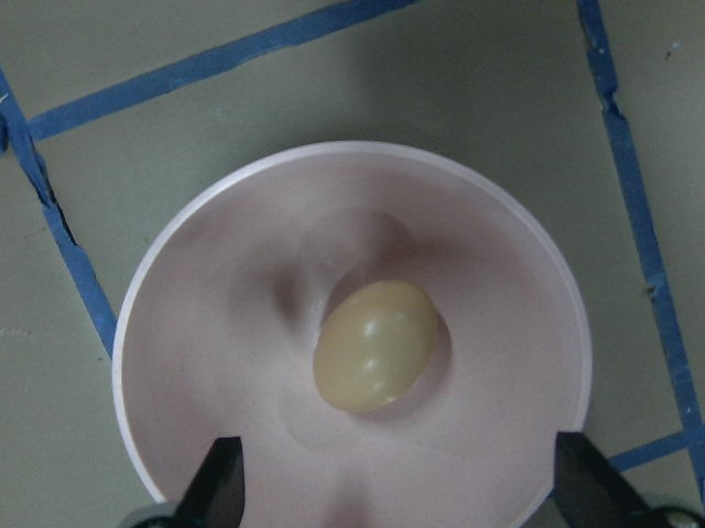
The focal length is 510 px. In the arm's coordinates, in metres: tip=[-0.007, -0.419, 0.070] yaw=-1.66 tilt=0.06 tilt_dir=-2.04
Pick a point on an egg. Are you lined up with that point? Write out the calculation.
Egg: pixel (376, 345)
Going straight down, the gripper lands at: (384, 406)
Error right in the picture: about -0.002 m
Error up in the picture: about 0.025 m
Picture right, in the arm's axes = (cos(yaw), sin(yaw)) = (cos(-1.66), sin(-1.66)) = (-0.089, -0.996)
Picture up, in the arm's axes = (-sin(yaw), cos(yaw)) = (0.996, -0.089)
Move = error right * picture right + error up * picture up = -0.002 * (-0.089, -0.996) + 0.025 * (0.996, -0.089) = (0.025, 0.000) m
Target = tip + move = (-0.007, -0.419) + (0.025, 0.000) = (0.018, -0.419) m
Length of the move = sqrt(0.025^2 + 0.000^2) = 0.025 m
Lined up (within 0.02 m)? 0.025 >= 0.02, so no
